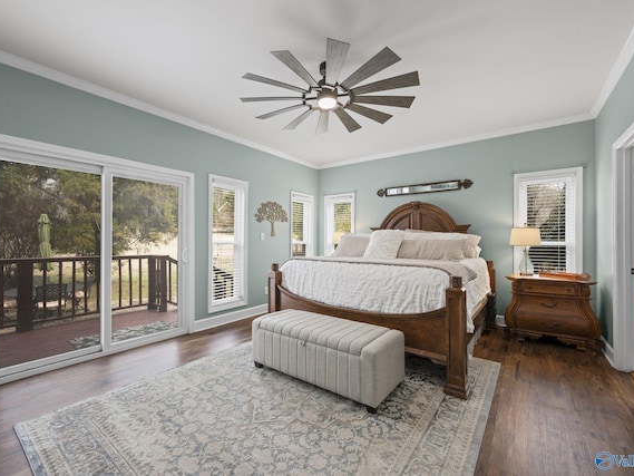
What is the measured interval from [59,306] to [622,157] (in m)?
5.52

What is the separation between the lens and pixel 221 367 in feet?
9.21

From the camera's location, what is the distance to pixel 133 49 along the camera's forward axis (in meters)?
2.41

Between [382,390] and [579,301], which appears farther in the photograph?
[579,301]

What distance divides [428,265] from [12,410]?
328 centimetres

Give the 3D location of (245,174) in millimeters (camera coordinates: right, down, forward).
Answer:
(-1096, -972, 4655)

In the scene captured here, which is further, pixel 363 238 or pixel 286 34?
pixel 363 238

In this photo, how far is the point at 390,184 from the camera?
17.6ft

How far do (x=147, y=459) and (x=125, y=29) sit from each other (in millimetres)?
2798

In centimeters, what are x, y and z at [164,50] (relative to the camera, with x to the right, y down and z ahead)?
(-123, -151, 243)

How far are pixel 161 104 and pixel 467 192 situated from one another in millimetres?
4268

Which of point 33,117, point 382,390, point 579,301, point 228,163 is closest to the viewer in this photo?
point 382,390

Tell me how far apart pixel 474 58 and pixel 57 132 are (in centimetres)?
374

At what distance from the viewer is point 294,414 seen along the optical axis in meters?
2.06

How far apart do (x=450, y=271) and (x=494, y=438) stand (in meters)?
1.15

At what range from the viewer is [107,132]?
3.10 metres

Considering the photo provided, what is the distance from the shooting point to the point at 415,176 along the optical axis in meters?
5.11

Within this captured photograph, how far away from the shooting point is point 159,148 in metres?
3.56

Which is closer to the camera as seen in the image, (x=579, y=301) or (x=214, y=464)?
(x=214, y=464)

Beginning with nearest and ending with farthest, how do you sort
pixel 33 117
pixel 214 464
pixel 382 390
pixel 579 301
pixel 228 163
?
pixel 214 464
pixel 382 390
pixel 33 117
pixel 579 301
pixel 228 163

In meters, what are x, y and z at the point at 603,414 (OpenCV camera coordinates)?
(1.93, 1.19, 2.14)

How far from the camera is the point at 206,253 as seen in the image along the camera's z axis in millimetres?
4086

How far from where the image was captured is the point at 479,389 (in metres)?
2.46
